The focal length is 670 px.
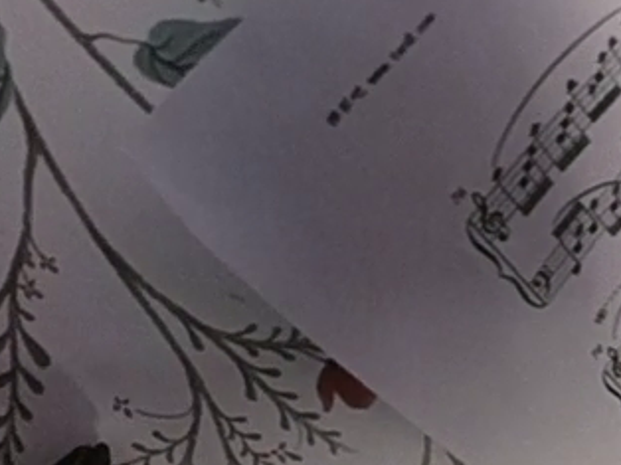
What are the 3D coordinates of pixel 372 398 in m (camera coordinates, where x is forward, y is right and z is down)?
(0.114, 0.010, 0.029)

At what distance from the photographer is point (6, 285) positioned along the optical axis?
0.318ft

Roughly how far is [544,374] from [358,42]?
71mm

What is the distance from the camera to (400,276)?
4.34 inches

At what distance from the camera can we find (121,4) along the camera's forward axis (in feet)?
0.302

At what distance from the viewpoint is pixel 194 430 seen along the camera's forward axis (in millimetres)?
108

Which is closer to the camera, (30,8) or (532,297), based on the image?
(30,8)

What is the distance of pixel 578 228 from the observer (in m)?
0.116

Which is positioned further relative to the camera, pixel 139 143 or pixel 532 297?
pixel 532 297

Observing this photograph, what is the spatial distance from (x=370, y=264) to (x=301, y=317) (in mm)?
14

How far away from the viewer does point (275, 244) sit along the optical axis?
105mm

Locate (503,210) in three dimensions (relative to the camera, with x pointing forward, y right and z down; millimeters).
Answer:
(112, 33, -3)

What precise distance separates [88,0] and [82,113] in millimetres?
16

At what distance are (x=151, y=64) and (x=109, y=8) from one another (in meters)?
0.010

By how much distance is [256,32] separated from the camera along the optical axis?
0.097 m

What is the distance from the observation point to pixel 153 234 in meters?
0.100

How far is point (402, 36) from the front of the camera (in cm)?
10.2

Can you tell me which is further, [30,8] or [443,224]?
[443,224]

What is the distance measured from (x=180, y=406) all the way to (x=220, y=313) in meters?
0.017

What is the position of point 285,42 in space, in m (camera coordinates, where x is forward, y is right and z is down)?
(0.098, -0.004, -0.028)
